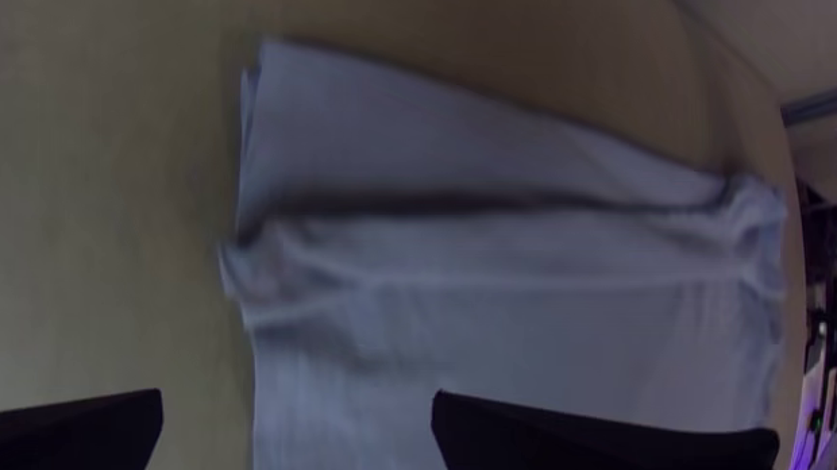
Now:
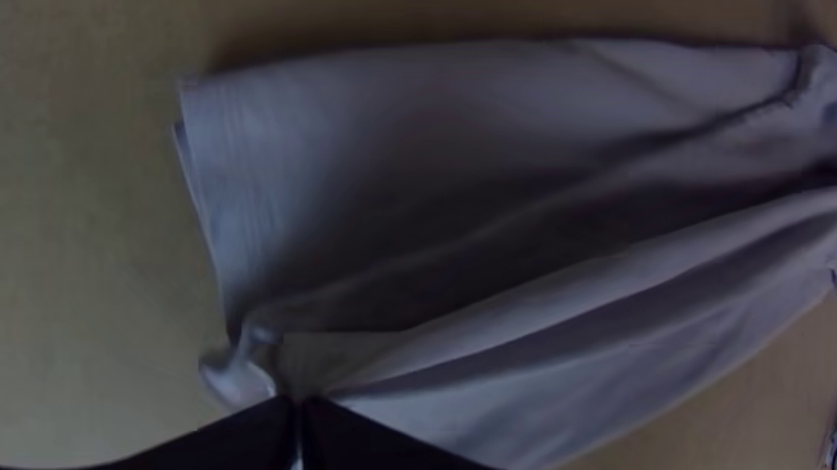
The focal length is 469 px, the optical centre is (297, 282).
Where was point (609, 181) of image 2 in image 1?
[547, 223]
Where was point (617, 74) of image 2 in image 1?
[566, 149]
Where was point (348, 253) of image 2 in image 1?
[343, 211]
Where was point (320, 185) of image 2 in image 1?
[334, 154]
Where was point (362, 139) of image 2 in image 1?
[371, 133]
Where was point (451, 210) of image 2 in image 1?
[425, 204]
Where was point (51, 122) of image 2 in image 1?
[131, 45]
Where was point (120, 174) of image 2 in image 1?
[176, 101]
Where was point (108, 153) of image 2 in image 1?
[171, 83]
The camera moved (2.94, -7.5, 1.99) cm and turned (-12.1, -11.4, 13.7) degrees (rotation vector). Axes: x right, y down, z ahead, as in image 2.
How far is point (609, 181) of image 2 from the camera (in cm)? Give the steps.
Same point in image 1: (547, 223)
Lens distortion: too large to triangulate
Depth by eye ~ 17.9 cm
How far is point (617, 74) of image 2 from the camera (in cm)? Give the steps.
Same point in image 1: (566, 149)
Lens distortion: too large to triangulate
Depth by eye ~ 17.0 cm
